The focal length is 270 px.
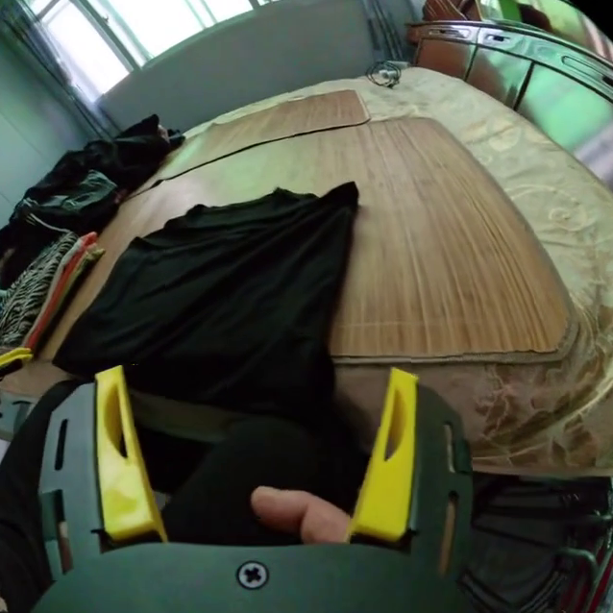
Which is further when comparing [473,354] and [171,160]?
[171,160]

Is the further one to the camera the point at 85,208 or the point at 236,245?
the point at 85,208

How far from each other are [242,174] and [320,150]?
23.5 cm

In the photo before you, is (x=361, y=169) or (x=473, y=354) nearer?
(x=473, y=354)

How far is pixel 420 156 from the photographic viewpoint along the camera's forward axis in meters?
0.590

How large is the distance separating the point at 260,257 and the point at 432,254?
26.5 cm

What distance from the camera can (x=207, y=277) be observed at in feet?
1.511

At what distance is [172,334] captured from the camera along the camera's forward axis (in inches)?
15.31

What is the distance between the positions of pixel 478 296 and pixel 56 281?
1.040 meters

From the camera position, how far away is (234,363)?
33.2cm

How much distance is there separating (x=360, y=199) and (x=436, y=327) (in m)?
0.320

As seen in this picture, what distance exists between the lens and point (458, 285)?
324 millimetres

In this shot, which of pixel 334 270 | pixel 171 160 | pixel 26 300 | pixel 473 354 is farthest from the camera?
pixel 171 160

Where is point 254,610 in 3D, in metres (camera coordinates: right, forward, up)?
(-0.007, 0.026, -0.054)

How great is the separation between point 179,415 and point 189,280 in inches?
10.05

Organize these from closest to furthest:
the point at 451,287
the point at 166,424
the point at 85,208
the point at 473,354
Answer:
the point at 473,354 → the point at 451,287 → the point at 166,424 → the point at 85,208

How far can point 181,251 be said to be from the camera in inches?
21.95

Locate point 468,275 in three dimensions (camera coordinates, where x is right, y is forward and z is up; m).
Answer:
(0.216, 0.331, 0.050)

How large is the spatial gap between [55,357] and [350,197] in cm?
74.6

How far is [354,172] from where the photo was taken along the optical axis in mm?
600

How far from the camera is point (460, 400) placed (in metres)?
0.267

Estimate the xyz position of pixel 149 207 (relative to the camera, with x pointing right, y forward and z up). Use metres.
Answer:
(-0.557, 0.868, 0.400)

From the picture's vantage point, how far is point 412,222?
0.431m
